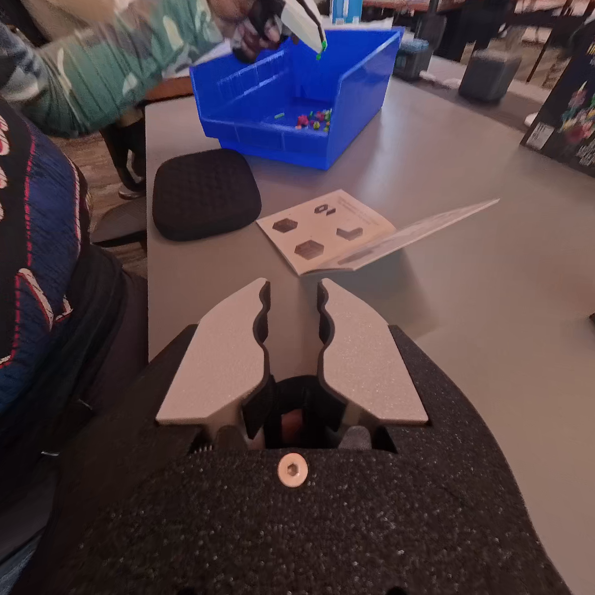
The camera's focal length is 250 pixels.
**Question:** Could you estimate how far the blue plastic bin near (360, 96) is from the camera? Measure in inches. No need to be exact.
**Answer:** The blue plastic bin near (360, 96) sits about 13 in away.

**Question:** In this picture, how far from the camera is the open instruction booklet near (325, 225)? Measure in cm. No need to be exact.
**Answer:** Its depth is about 27 cm.

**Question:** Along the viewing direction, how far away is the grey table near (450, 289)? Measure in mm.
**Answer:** 218 mm from the camera.

